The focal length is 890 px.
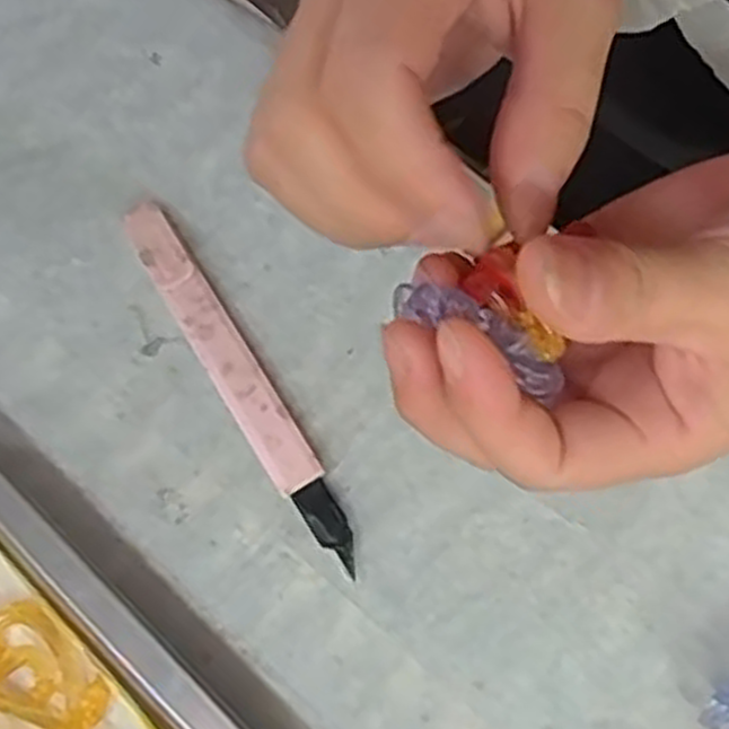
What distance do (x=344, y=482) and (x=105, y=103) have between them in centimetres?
16.5

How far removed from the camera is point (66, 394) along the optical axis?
303mm

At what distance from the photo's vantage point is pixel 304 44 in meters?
0.167

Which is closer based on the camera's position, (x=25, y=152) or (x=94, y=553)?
(x=94, y=553)

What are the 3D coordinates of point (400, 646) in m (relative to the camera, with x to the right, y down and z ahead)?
(0.011, 0.085, 0.276)

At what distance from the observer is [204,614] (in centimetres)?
28.4

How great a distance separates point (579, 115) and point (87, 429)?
196 millimetres

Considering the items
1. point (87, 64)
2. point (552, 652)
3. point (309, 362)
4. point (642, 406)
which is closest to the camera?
point (642, 406)

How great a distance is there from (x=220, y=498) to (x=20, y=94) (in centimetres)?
16.9

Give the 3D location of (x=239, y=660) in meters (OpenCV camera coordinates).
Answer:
(-0.038, 0.090, 0.281)

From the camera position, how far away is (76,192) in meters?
0.322

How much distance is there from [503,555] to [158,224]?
0.158 m

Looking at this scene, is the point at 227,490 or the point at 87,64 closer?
the point at 227,490

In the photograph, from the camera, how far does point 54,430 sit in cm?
30.1

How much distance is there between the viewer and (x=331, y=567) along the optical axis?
28.3 centimetres

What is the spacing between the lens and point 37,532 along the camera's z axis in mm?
272

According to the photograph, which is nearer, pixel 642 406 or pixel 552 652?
pixel 642 406

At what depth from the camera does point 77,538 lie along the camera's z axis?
29.3cm

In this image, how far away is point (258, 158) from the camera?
0.180 m

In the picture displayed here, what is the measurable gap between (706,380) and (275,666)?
6.45 inches

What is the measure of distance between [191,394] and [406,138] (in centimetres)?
16.6

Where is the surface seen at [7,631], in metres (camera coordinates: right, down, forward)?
(-0.108, 0.081, 0.284)

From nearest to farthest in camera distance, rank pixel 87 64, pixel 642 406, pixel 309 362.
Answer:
1. pixel 642 406
2. pixel 309 362
3. pixel 87 64
